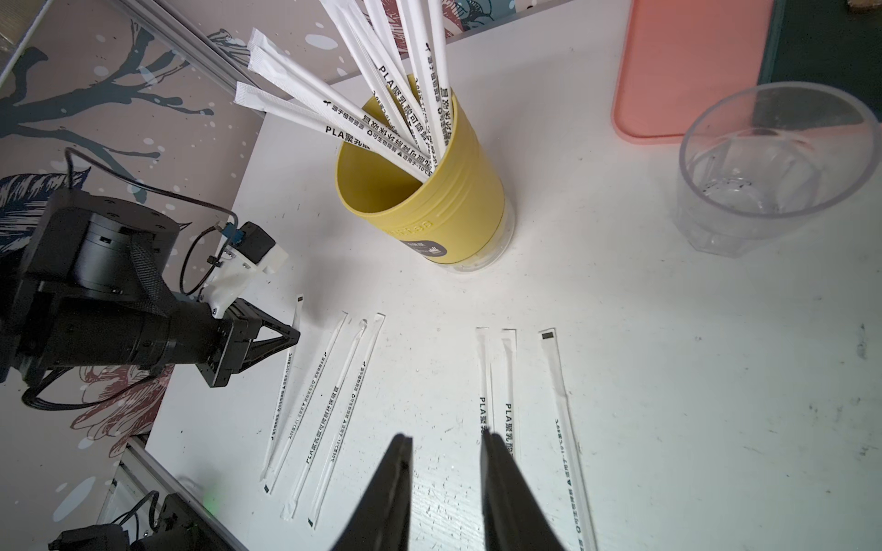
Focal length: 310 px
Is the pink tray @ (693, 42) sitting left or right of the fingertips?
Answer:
Right.
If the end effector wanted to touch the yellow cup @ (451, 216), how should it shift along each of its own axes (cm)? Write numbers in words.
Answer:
One centimetre right, two centimetres up, seventeen centimetres forward.
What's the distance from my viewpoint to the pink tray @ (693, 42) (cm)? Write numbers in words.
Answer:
Thirty centimetres.
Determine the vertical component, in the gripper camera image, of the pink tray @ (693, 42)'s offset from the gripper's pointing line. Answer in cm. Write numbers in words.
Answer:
Fourteen centimetres up.
